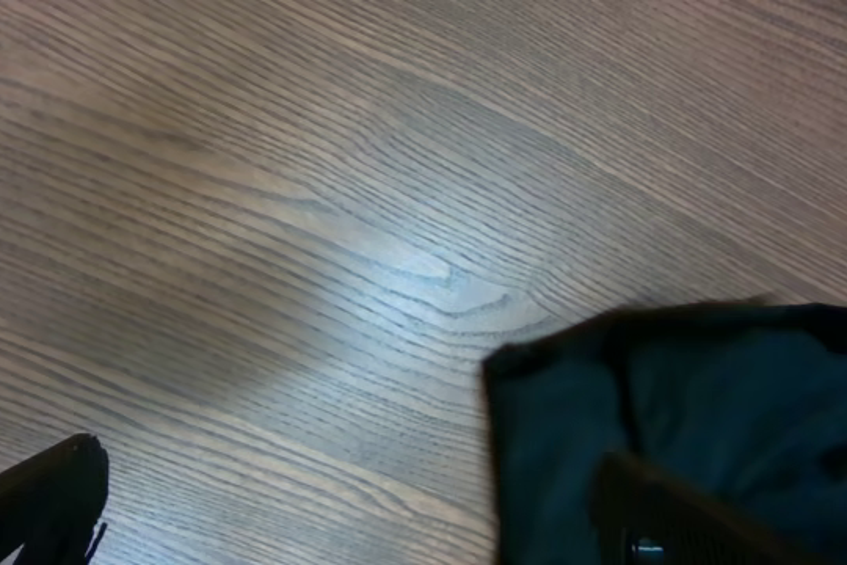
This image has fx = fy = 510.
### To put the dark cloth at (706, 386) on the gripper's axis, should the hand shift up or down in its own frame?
It's down in the gripper's frame.

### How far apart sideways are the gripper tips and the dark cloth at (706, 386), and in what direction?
Approximately 0.214 meters right.

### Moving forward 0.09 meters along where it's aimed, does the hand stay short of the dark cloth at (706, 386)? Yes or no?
Yes.

